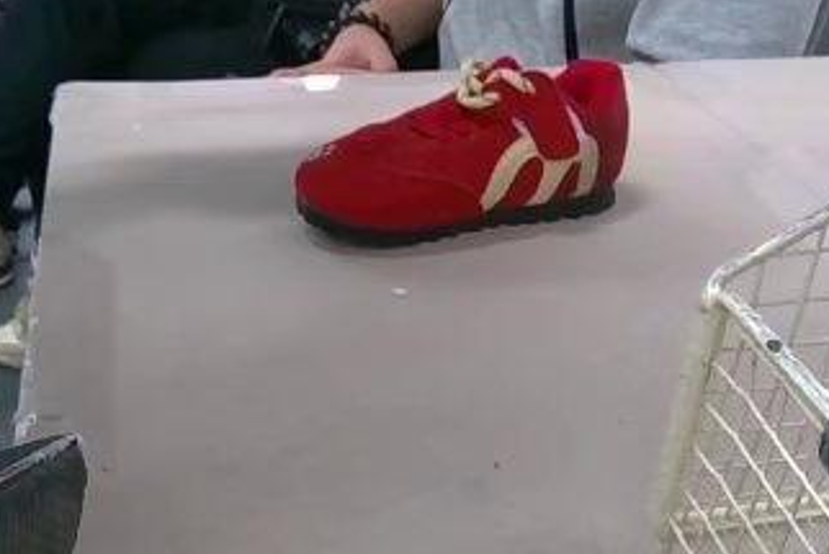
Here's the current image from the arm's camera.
Could you estimate the x, y, z coordinates of the loose red shoe relative to the camera? I'd like them in centimeters, and the axes are x right, y down, z forward. (3.8, -8.7, 43.3)
